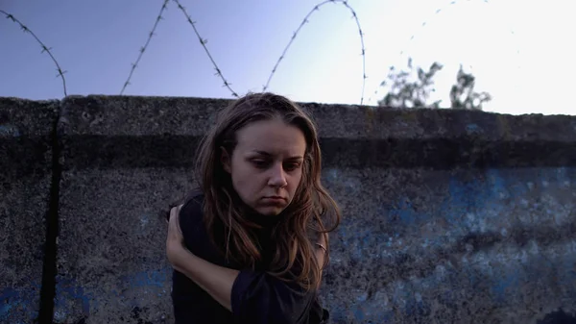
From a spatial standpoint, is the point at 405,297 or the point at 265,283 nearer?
the point at 265,283

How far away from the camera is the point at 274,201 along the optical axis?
1403 mm

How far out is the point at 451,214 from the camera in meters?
2.50

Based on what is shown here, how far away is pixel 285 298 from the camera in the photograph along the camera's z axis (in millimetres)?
1309

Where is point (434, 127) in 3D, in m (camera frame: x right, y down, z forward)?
(0.75, -0.18, 2.56)

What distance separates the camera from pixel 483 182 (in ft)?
8.54

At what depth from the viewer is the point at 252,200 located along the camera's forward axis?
141 centimetres

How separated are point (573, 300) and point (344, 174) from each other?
1.39 meters

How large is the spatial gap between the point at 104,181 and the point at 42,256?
37 cm

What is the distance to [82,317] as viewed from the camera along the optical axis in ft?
6.40

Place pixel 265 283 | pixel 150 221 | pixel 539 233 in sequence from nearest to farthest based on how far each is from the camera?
1. pixel 265 283
2. pixel 150 221
3. pixel 539 233

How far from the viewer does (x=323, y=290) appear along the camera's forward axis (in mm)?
2211

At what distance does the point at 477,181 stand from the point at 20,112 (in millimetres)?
2175

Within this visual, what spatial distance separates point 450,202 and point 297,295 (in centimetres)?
143

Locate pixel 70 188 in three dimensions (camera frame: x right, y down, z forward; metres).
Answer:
(-0.90, 0.11, 2.05)

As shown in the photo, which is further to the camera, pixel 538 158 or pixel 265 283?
pixel 538 158

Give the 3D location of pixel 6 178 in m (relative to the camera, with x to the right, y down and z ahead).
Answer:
(-1.13, 0.07, 1.99)

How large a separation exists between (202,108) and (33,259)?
0.92 meters

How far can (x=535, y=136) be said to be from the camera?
2.73m

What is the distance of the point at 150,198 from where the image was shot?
2.13 m

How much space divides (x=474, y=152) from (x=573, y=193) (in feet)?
2.18

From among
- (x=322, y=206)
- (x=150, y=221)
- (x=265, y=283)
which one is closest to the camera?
(x=265, y=283)
